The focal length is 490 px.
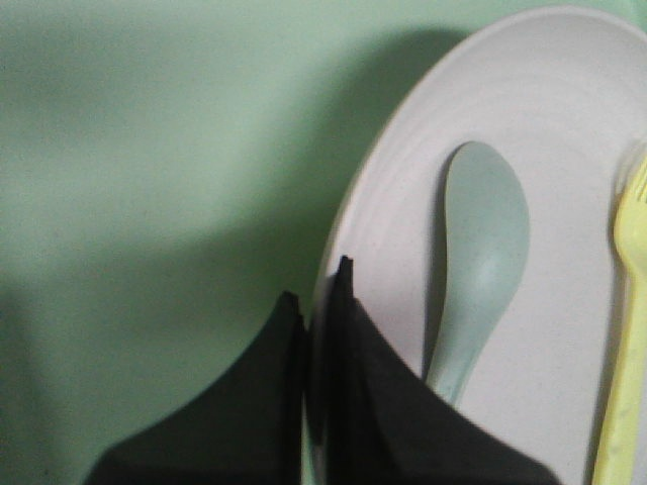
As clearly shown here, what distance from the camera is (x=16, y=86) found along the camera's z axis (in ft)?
0.43

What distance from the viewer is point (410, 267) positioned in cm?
16.5

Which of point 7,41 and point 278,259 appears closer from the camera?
point 7,41

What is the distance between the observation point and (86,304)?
135 millimetres

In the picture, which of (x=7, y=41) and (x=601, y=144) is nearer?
(x=7, y=41)

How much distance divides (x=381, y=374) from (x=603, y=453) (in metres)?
0.19

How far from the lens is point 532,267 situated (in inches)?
7.75

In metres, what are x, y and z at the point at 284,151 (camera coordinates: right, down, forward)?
(-0.014, -0.024, 0.171)

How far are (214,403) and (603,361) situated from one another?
0.667 ft

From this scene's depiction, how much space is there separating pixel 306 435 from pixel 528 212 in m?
0.12

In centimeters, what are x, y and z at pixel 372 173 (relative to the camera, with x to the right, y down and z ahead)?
(1.4, -1.3, 14.2)

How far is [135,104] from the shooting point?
147mm

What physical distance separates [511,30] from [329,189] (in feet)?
0.25

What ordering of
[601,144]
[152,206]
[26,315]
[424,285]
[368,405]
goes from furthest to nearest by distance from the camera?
[601,144] > [424,285] > [152,206] > [26,315] > [368,405]

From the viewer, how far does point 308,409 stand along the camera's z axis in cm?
11.4

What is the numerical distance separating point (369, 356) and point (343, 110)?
115mm

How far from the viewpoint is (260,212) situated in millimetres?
164

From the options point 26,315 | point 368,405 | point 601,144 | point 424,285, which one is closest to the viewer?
point 368,405

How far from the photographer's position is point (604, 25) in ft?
0.56

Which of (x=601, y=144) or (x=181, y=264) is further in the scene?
(x=601, y=144)

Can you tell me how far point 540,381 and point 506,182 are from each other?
8.4 centimetres

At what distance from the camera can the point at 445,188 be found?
172mm

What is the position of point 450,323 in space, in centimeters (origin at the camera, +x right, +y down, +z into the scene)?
(4.3, 3.5, 16.9)
